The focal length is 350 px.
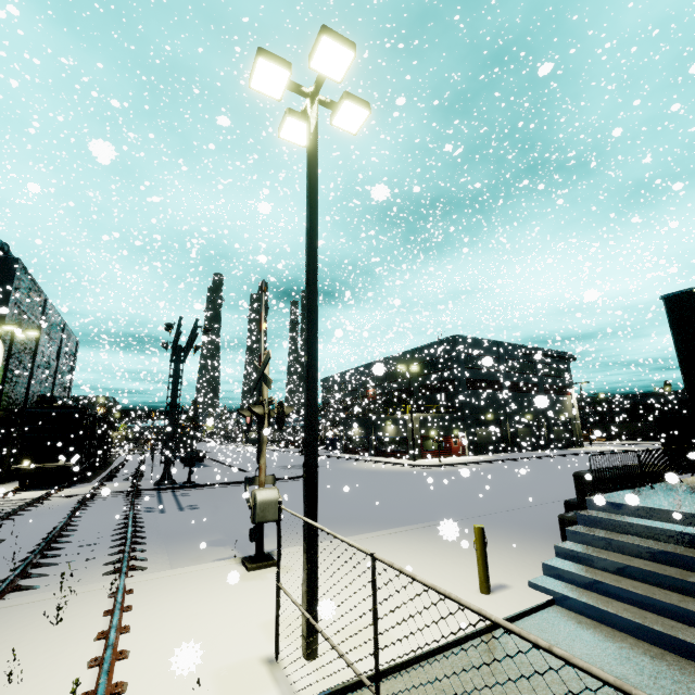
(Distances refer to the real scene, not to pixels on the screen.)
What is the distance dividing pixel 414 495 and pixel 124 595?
14.2m

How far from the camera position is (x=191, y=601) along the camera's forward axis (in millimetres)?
6543

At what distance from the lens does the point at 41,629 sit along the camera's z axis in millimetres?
5684

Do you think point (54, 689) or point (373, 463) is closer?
point (54, 689)

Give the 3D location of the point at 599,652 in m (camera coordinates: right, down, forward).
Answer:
(3.64, 4.39, 5.01)

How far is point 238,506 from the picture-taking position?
16.4 metres

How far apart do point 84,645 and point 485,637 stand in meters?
6.10

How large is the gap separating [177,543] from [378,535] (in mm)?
6336

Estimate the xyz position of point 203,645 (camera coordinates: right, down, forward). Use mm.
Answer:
(-2130, 4413, 5145)

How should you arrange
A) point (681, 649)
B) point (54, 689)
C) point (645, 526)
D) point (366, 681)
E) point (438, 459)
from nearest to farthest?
point (366, 681), point (54, 689), point (681, 649), point (645, 526), point (438, 459)

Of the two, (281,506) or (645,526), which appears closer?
(281,506)

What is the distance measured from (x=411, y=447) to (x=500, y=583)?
1244 inches

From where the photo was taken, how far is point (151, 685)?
4.34 meters

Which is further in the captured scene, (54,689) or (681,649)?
(681,649)

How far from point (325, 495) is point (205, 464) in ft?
98.6

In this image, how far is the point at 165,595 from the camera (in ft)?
22.3

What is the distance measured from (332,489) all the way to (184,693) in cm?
1725

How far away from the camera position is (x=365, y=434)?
4638 cm

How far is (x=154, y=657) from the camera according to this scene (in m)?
4.88

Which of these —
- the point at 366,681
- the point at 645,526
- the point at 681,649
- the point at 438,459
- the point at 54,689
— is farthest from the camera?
the point at 438,459

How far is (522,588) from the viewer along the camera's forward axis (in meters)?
6.80

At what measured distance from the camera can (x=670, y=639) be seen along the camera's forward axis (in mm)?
4977

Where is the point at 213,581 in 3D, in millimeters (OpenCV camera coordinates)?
(-2858, 4988, 7406)
